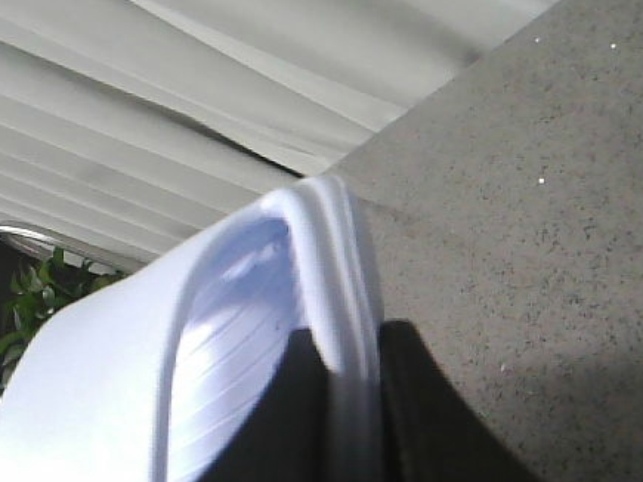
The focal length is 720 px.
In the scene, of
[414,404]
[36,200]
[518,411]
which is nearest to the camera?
[414,404]

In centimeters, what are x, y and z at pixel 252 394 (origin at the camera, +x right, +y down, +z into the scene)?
(-1.6, 3.5, 17.0)

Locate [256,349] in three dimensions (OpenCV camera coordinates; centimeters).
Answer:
(-1.5, 2.5, 17.0)

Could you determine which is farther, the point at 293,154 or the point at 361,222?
the point at 293,154

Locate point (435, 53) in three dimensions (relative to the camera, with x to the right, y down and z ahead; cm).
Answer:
(11.2, -18.4, 69.7)

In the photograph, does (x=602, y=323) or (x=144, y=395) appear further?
(x=602, y=323)

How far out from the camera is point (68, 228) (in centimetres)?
172.7

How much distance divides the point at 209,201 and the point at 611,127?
91.8 cm

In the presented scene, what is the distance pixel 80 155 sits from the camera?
50.50 inches

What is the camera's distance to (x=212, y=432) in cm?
17.2

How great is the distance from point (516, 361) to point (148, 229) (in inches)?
48.34

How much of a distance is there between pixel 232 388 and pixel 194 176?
1061 mm

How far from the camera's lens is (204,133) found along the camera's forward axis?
1075mm

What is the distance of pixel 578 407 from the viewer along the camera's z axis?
1.269 feet

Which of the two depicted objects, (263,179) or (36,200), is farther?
(36,200)

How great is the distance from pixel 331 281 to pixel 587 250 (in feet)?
1.144

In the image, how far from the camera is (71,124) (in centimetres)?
115.3

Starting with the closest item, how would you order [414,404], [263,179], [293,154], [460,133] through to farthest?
[414,404] → [460,133] → [293,154] → [263,179]

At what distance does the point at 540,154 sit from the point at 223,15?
35.1cm

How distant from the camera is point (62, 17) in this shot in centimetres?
79.3

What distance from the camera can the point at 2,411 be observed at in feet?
0.656

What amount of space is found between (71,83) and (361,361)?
3.312 ft

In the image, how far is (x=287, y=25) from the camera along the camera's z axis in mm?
695
